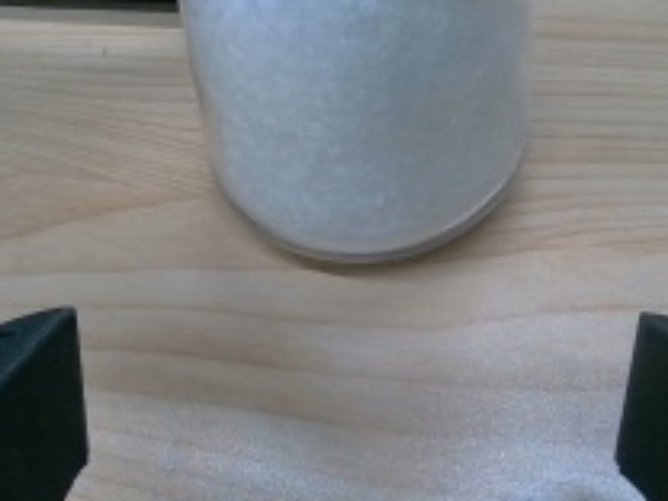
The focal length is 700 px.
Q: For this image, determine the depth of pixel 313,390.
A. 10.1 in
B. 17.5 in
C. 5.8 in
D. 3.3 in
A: C
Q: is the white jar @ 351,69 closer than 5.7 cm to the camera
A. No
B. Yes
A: A
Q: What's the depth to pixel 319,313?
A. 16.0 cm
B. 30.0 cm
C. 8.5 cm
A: A
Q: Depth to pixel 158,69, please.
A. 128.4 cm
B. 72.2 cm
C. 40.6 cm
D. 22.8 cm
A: D
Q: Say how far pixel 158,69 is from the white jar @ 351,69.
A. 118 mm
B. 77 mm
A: A
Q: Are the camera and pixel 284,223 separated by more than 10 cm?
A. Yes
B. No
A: A
